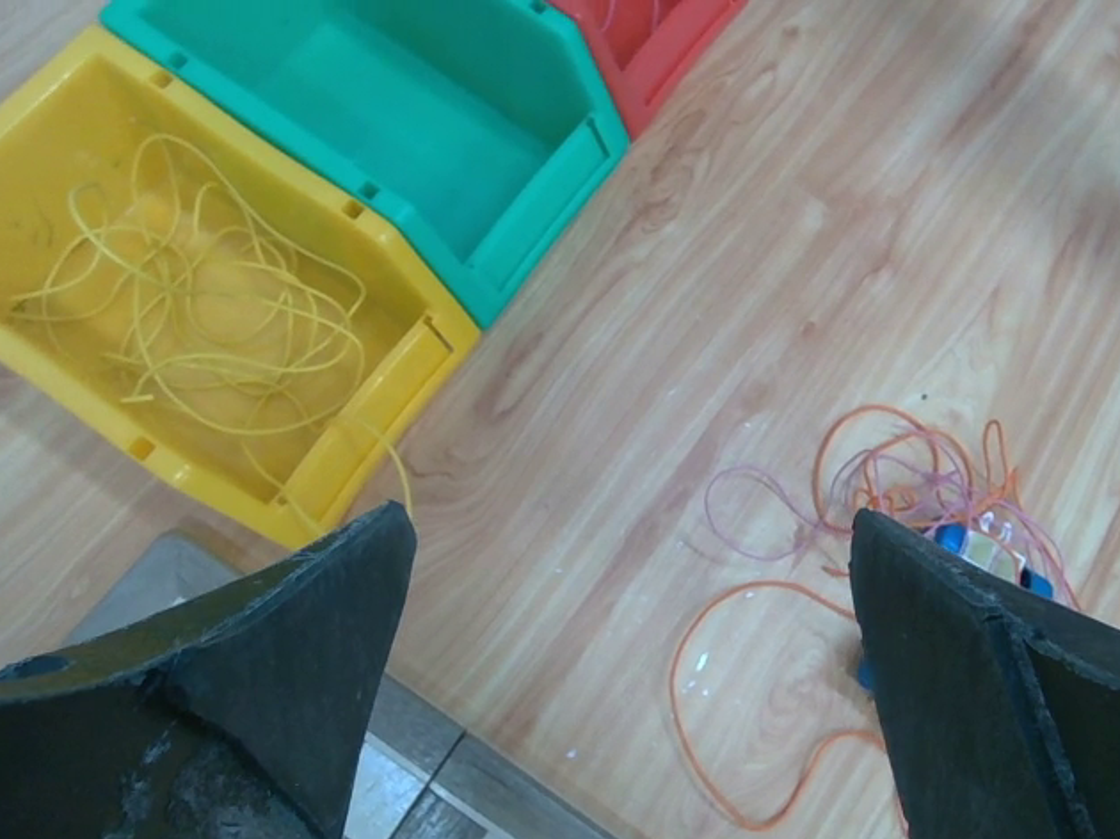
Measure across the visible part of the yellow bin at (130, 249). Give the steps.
True size ≈ 11.9 cm
Edge pixels: (75, 413), (267, 144)
Size in the image = √((267 − 75)² + (413 − 144)²) = 330 px
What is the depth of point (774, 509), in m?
0.374
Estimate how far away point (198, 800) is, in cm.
7.6
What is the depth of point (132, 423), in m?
0.259
